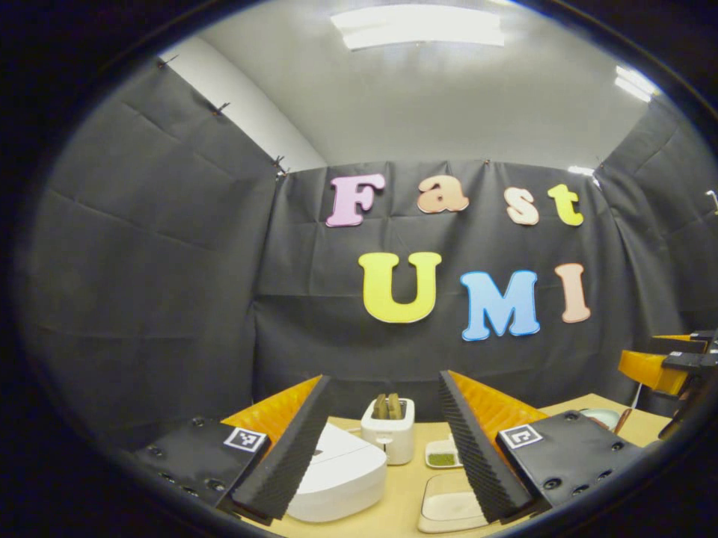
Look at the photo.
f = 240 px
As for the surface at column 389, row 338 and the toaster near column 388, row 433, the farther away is the surface at column 389, row 338.
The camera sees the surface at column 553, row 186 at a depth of 97 cm.
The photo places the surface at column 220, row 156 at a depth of 91 cm.
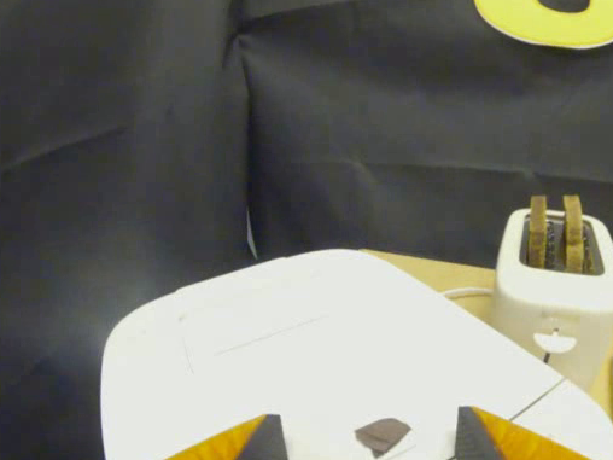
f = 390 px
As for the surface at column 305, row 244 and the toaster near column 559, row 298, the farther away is the surface at column 305, row 244.
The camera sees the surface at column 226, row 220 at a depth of 92 cm.
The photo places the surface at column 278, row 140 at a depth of 87 cm.
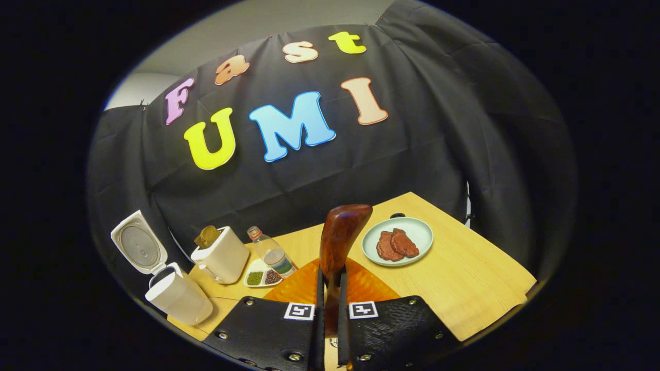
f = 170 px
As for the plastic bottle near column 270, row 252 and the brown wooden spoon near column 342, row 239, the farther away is the plastic bottle.
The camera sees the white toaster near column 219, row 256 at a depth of 42 cm.
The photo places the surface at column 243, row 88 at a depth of 65 cm.
